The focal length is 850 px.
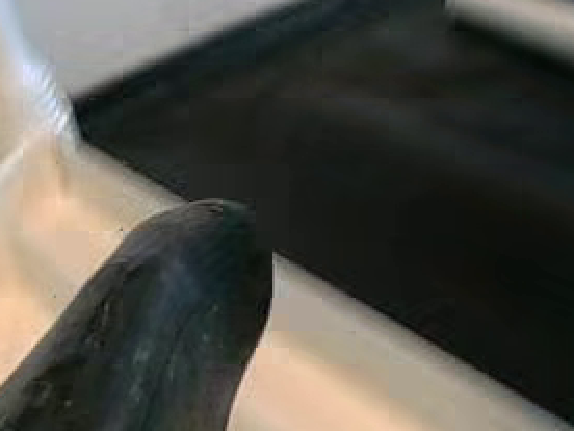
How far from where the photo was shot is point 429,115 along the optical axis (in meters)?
0.430

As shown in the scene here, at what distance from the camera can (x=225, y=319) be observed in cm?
8.5

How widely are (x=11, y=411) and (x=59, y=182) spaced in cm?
30.0

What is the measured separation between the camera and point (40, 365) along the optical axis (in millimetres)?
68

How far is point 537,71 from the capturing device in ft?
1.501

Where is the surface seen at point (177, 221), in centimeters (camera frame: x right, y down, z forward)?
(-1.1, 0.1, 9.0)

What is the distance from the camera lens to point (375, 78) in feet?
1.571

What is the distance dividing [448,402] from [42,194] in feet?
0.601

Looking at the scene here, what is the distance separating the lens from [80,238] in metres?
0.319

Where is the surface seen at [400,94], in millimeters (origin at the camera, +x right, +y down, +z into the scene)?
(62, -66, 456)

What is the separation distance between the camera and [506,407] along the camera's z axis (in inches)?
9.52

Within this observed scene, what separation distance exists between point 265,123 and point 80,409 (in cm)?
38.6

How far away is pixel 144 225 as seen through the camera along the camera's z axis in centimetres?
8.9

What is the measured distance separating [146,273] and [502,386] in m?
0.201

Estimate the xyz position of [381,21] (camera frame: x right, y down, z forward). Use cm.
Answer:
(6.3, -12.8, 55.3)

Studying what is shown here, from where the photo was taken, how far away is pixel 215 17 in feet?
1.870
